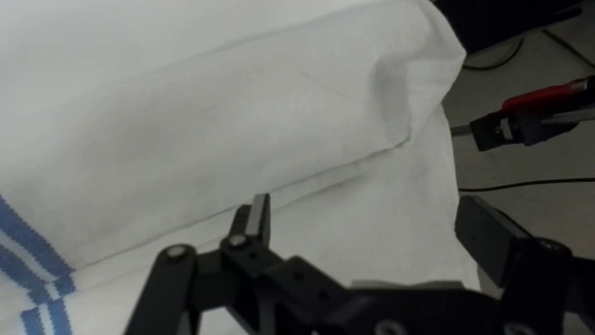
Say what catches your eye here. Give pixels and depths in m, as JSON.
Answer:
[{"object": "cloth", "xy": [232, 121], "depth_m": 0.195}]

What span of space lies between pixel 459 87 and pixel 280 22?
0.974 m

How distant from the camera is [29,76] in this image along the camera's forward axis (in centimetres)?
18.5

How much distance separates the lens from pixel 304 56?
200 mm

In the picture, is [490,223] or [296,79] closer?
[490,223]

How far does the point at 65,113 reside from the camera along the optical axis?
185 mm

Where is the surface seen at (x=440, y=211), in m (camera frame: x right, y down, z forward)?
(0.092, 0.028, 0.217)

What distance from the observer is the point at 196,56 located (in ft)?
0.633

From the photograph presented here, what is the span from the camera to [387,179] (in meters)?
0.211

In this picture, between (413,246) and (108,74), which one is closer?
(108,74)

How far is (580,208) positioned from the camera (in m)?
1.099

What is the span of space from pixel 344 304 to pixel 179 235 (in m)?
0.144

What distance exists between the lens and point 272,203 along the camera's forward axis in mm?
204

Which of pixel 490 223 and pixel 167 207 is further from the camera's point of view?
pixel 167 207

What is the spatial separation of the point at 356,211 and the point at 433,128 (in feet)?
0.235

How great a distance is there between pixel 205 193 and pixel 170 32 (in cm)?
9.3

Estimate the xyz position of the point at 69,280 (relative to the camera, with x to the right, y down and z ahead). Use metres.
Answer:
(-0.131, 0.065, 0.197)

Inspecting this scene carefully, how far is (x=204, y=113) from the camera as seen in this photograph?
0.632ft
